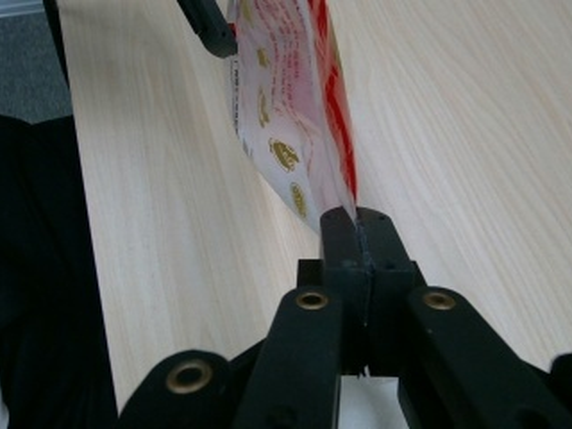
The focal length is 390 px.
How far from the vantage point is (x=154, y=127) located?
33.8 centimetres

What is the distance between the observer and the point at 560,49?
1.225 ft

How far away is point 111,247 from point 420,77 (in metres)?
0.307

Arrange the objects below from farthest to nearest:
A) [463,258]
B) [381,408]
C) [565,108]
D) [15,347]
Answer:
[565,108] > [15,347] > [463,258] > [381,408]

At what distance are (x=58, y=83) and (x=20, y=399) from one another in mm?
985

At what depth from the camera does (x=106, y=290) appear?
29.2 centimetres

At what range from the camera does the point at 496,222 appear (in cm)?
31.0

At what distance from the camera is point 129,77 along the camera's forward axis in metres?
0.356

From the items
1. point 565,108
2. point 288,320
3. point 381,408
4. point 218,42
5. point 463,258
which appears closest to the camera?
point 288,320

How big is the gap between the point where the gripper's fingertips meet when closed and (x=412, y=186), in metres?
0.229

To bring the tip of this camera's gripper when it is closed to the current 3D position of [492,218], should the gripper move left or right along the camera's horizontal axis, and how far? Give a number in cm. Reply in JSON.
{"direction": "right", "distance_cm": 15.4}

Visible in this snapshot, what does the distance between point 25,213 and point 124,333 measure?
0.608 feet

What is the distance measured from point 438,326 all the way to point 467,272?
0.263 meters

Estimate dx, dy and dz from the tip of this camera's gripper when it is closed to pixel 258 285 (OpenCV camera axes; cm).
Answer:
(-3.8, 4.6, 18.2)

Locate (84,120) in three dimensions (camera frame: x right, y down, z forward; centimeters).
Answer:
(-16.9, -7.9, 34.1)

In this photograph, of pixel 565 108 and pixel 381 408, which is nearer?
pixel 381 408

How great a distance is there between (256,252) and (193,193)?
70 millimetres

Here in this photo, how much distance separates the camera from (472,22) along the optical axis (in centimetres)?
38.3

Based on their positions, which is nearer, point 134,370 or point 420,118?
point 134,370

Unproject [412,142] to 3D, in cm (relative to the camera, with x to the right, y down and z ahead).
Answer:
(11.2, -6.4, 33.5)

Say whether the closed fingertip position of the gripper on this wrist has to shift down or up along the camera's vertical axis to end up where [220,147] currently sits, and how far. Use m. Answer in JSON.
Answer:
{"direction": "up", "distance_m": 0.063}

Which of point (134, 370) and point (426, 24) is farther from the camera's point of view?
point (426, 24)

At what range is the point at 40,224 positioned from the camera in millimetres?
384

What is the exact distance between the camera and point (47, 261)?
1.240 ft

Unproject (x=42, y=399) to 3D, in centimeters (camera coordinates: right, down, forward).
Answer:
(-20.0, 15.2, 33.5)

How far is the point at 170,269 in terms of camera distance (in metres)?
0.297

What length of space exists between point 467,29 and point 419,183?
18.7 cm
